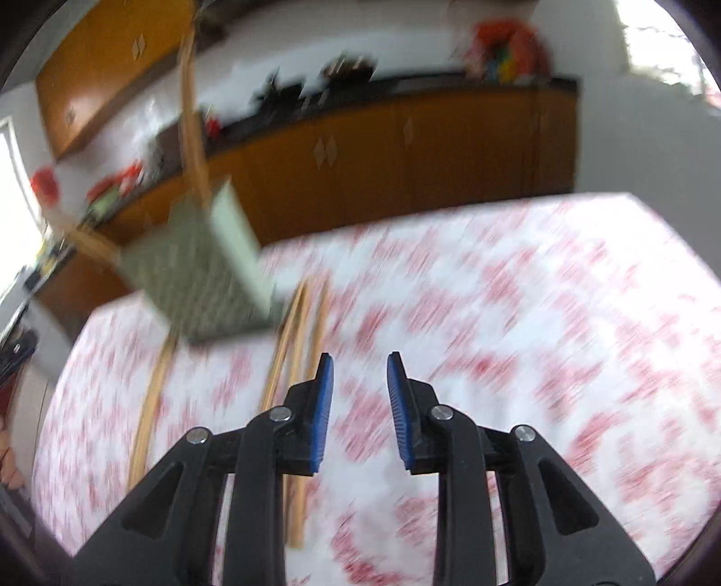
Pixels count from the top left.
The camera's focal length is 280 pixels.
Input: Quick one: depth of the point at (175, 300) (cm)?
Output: 22.2 cm
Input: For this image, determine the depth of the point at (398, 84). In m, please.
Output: 1.369 m
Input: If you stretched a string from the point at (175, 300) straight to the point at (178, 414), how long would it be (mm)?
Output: 113 mm
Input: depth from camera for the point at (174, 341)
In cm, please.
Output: 29.1 cm
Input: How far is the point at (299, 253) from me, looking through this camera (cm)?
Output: 36.6 cm
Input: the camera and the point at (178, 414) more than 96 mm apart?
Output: Yes
